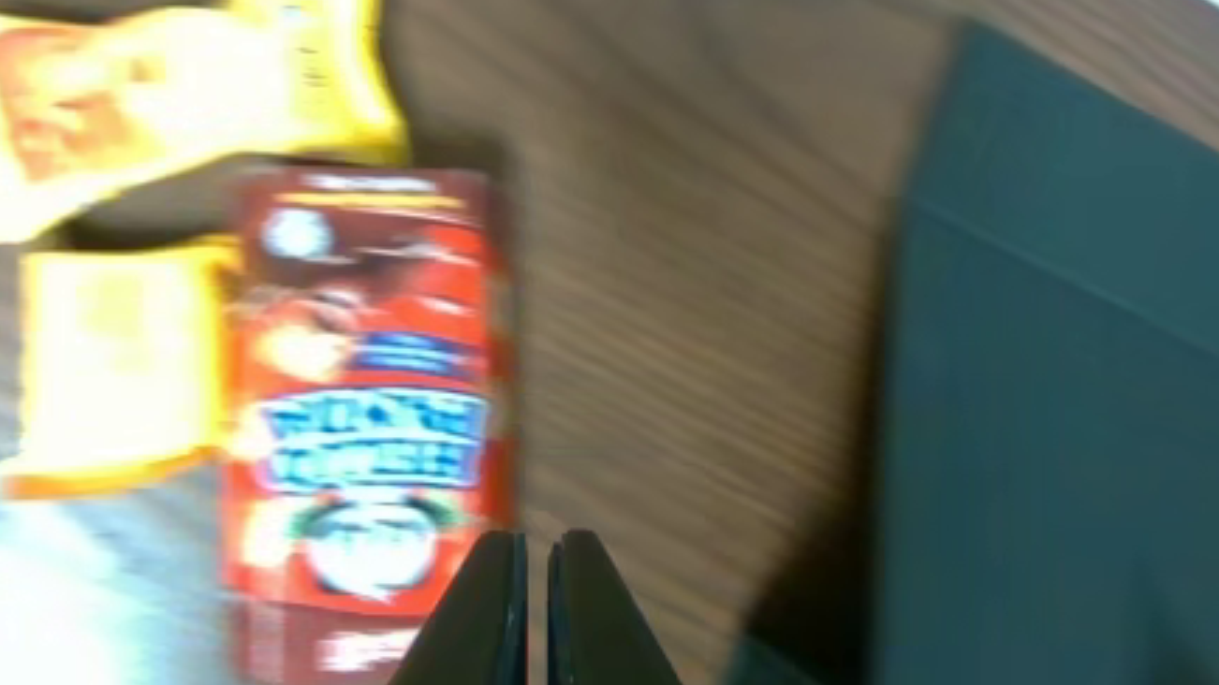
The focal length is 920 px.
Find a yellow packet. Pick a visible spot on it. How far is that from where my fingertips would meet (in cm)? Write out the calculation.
Where the fingertips would meet: at (522, 577), depth ≈ 9.5 cm
Yellow packet: at (122, 310), depth ≈ 25.8 cm
Forward = object depth - fingertip depth = 25.8 - 9.5 = 16.3 cm
Right of the fingertips ≈ -11.5 cm
Down from the fingertips ≈ -1.8 cm
Straight-line distance = √(forward² + right² + down²) = √(16.3² + (-11.5)² + (-1.8)²) = 20.0 cm
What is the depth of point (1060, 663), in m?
0.26
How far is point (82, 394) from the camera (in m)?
0.26
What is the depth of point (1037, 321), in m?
0.33
